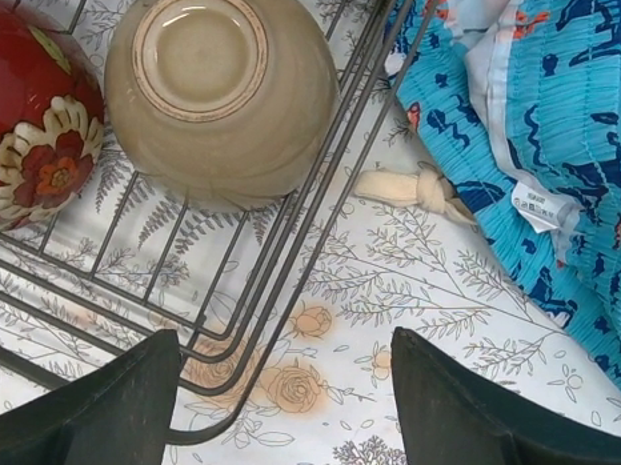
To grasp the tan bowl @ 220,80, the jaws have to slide left.
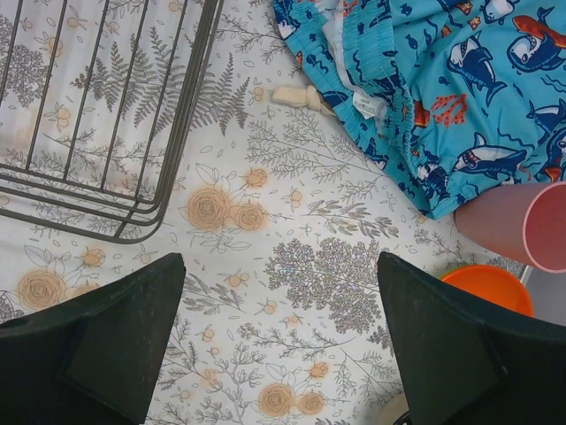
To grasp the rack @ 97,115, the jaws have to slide left.
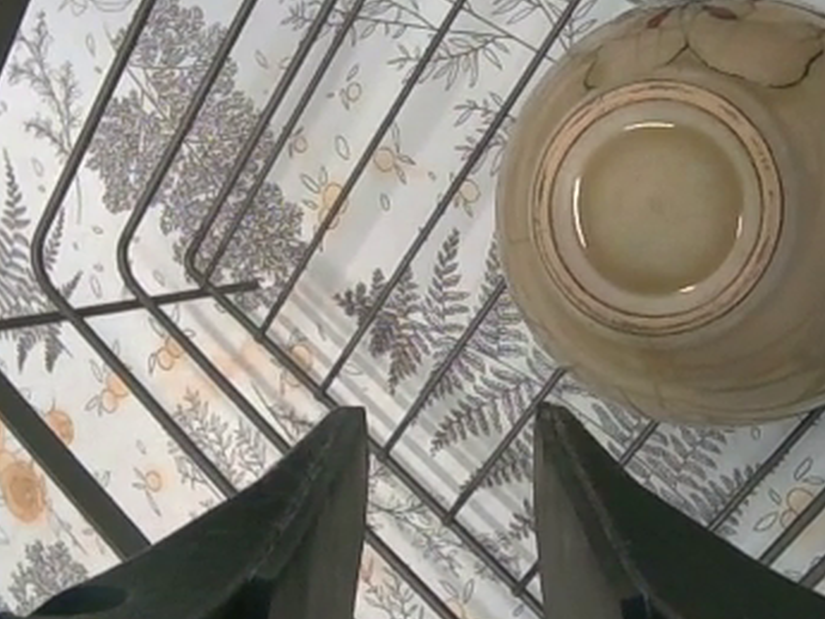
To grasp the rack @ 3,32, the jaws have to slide left.
